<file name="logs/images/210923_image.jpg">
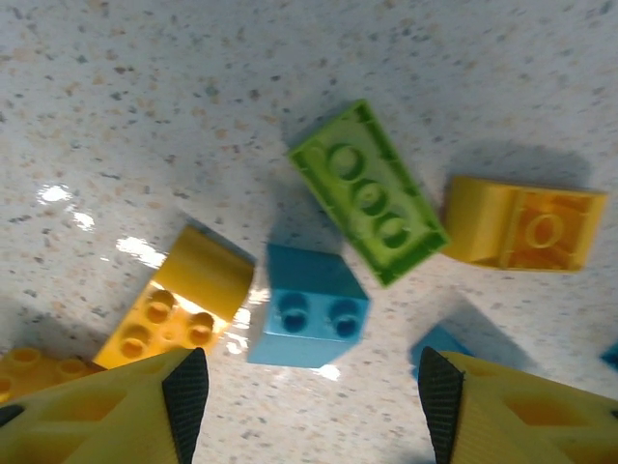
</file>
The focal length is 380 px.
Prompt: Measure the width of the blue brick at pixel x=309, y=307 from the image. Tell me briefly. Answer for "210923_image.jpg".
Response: Just about 3.2 centimetres.

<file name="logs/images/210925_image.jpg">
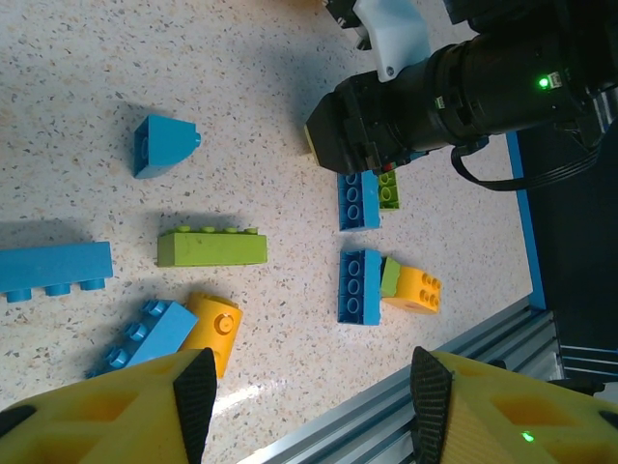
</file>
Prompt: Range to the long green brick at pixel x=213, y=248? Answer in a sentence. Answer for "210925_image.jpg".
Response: It's 23.2 centimetres away.

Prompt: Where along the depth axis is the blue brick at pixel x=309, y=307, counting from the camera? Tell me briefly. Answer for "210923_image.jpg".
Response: 11.3 centimetres, roughly.

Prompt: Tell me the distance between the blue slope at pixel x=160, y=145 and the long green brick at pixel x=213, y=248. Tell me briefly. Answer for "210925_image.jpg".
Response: Estimated: 6.8 centimetres.

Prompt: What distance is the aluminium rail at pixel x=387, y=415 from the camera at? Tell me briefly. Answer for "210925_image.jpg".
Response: Looks like 36.1 centimetres.

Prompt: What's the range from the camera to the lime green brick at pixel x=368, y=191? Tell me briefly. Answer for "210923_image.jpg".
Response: Maybe 13.6 centimetres.

